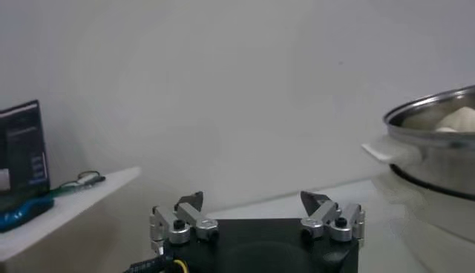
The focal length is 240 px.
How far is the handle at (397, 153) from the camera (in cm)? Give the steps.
Real size ≈ 7.0 cm
Opposite edges: (369, 143), (419, 162)
Size in the image = √((419 − 369)² + (162 − 143)²) = 53 px
Distance from the camera = focal length × real size / size in the image = 240 × 7.0 / 53 = 31.7 cm
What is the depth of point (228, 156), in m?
0.701
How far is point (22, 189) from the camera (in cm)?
62.0
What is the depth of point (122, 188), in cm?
75.7
